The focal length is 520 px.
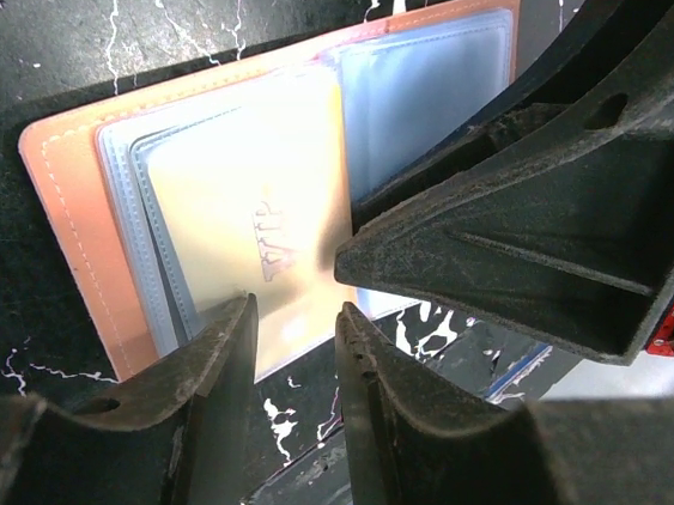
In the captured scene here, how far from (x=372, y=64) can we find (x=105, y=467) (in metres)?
0.13

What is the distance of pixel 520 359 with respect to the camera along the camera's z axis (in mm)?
321

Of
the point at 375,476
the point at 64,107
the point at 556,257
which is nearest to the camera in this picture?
the point at 375,476

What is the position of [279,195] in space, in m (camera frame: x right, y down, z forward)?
(-0.016, -0.016, 0.143)

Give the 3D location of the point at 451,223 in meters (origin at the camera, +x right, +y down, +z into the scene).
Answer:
(0.029, -0.008, 0.135)

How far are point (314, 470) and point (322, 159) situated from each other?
153 millimetres

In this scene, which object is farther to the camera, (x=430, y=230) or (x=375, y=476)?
(x=430, y=230)

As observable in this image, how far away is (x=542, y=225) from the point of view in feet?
0.43

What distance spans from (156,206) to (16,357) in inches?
2.03

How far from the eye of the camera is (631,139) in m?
0.11

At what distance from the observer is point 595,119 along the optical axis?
112 mm

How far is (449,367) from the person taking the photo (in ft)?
0.90

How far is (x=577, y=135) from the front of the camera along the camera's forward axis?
11.3 cm

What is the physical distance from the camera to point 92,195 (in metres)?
0.11

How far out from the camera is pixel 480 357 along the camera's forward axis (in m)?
0.29

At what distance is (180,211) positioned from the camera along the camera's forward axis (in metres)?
0.13

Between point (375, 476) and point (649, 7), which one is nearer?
point (375, 476)

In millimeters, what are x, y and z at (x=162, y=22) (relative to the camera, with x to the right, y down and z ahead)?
(-39, -51, 111)

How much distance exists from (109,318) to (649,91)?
0.426ft

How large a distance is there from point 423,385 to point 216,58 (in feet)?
0.29

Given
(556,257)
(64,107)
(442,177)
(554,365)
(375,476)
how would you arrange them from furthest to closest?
1. (554,365)
2. (442,177)
3. (556,257)
4. (64,107)
5. (375,476)

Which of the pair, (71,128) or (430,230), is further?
(430,230)

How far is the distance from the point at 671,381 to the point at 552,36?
57.1 cm
